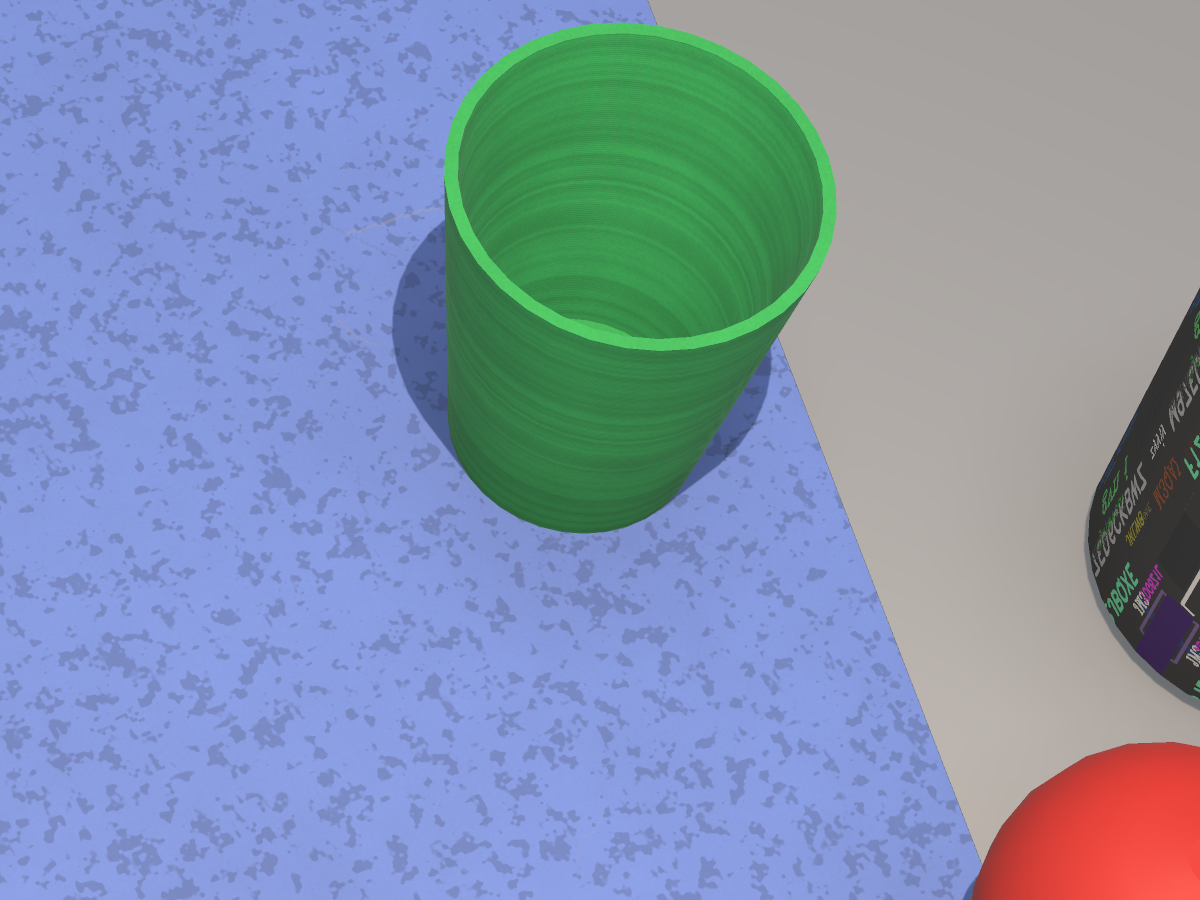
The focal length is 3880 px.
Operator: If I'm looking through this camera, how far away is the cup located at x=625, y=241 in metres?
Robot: Approximately 0.914 meters.
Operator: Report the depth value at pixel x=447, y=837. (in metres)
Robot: Approximately 0.865 meters.
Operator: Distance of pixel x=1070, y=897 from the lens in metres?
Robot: Approximately 0.804 meters.
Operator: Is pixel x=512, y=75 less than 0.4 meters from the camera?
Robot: No.
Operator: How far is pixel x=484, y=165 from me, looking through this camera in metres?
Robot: Approximately 0.868 meters.
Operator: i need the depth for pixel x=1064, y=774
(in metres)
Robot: Approximately 0.832 meters.
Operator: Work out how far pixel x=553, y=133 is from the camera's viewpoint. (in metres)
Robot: Approximately 0.881 meters.
